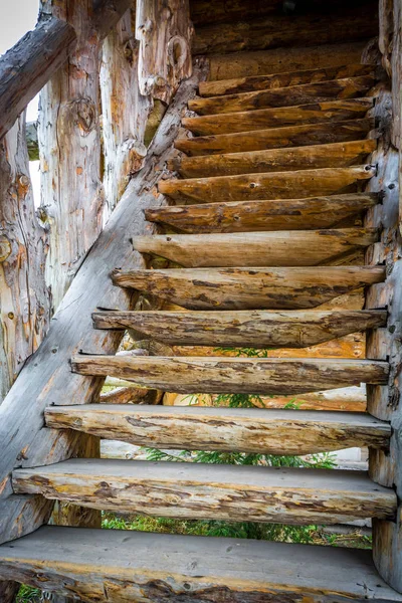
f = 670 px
At full length, the split log seen at (212, 491) measures close to 1.03 m.
